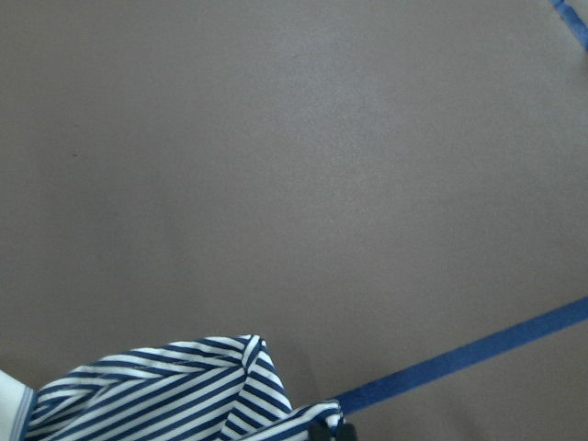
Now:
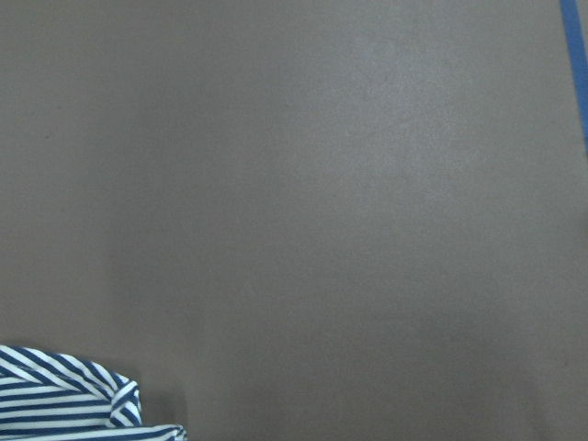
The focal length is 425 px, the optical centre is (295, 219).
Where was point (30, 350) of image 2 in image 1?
[139, 350]
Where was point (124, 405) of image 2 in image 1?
[257, 357]
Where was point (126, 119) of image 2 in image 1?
[148, 116]
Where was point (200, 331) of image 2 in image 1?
[298, 272]
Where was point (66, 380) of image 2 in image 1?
[186, 364]
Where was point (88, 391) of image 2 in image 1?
[213, 366]
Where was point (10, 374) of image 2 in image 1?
[128, 378]
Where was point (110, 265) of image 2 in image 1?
[185, 247]
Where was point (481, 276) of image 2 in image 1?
[525, 137]
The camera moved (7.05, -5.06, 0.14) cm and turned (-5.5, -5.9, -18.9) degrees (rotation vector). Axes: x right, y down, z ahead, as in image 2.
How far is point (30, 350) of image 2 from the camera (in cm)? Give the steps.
Same point in image 1: (139, 350)
Lens distortion: small
Corrected for the turn = (139, 350) rotated by (5.5, 5.9, 18.9) degrees = (163, 256)
Parallax in x = 163 - 30 = 133 px
Pixels from centre = 163 - 295 = -132 px
Depth = (focal length × move right - pixels from centre × move ahead) / parallax = (425 × 7.05 - (-132) × 0.14) / 133 = (2996.25 - (-18.48)) / 133 = 3014.73 / 133 = 22.7 cm
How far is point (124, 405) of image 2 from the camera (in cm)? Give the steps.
Same point in image 1: (257, 357)
Lens distortion: small
Corrected for the turn = (257, 357) rotated by (5.5, 5.9, 18.9) degrees = (266, 301)
Parallax in x = 266 - 124 = 142 px
Pixels from centre = 266 - 295 = -29 px
Depth = (focal length × move right - pixels from centre × move ahead) / parallax = (425 × 7.05 - (-29) × 0.14) / 142 = (2996.25 - (-4.06)) / 142 = 3000.31 / 142 = 21.1 cm
